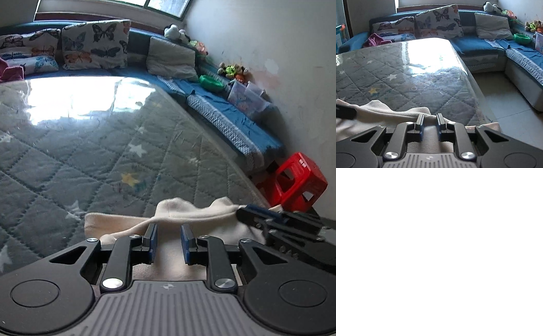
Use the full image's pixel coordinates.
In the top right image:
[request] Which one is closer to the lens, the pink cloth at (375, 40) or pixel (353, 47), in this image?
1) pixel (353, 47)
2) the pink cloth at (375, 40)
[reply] 1
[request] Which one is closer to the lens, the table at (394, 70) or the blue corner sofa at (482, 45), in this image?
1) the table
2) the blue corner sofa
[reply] 1
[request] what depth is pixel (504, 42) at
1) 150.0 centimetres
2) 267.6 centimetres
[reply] 1
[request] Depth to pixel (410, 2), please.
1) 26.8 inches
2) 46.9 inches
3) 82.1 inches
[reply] 3
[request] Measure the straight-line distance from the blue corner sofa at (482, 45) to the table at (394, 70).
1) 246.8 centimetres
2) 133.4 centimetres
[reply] 2
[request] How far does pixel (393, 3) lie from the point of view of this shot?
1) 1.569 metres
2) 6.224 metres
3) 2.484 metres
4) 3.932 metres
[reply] 1
